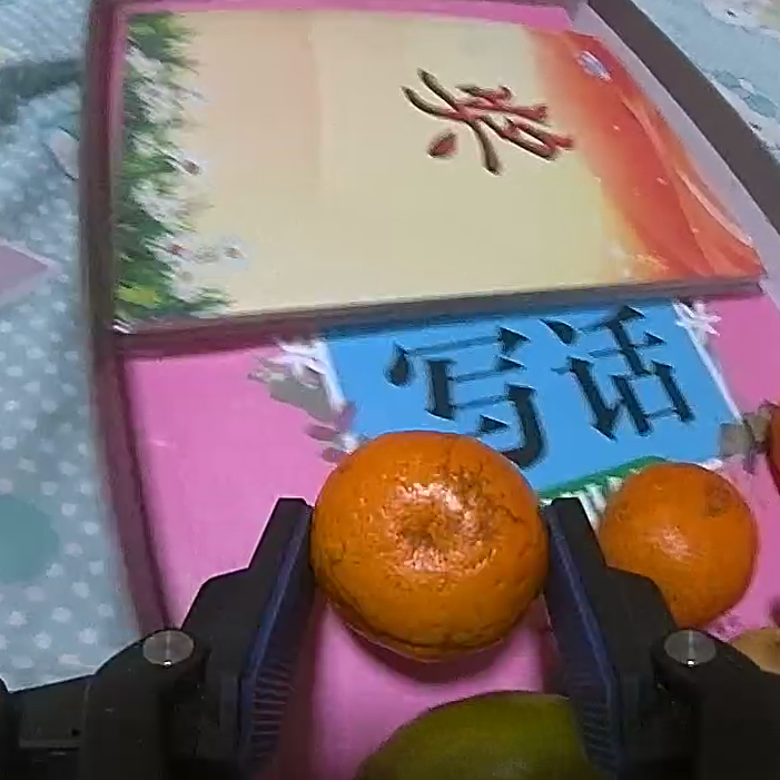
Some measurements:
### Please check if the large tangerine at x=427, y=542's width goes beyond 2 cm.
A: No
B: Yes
B: Yes

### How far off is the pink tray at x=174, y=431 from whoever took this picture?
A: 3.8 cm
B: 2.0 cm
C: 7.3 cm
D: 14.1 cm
D: 14.1 cm

